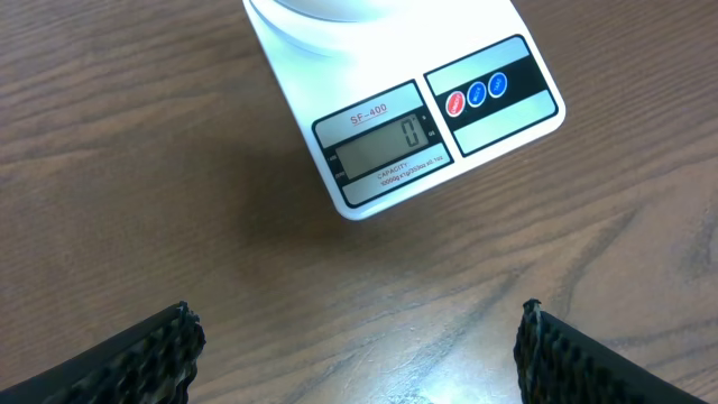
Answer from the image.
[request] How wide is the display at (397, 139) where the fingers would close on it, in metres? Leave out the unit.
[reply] 0.020
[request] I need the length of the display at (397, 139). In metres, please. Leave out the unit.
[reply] 0.051
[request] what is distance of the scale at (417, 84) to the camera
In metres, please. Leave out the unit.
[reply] 0.216
